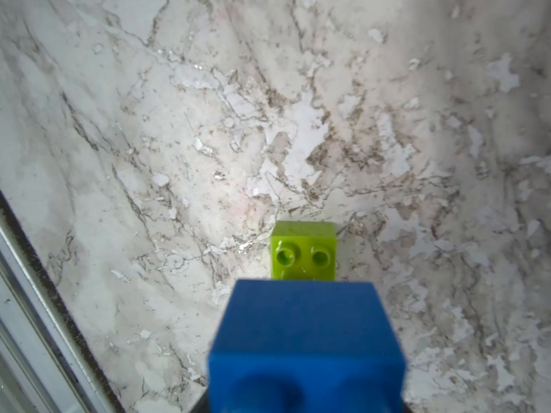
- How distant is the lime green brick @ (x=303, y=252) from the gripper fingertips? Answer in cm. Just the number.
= 3
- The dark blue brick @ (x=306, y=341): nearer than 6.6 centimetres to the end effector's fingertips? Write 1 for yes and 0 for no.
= 1
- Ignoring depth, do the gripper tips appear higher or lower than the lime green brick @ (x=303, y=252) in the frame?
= lower
